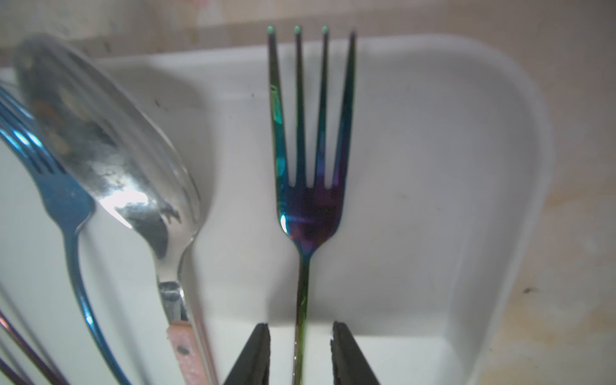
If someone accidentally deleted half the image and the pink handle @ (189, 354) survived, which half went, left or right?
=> right
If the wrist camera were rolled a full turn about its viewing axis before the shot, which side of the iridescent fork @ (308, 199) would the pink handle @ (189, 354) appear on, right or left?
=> left
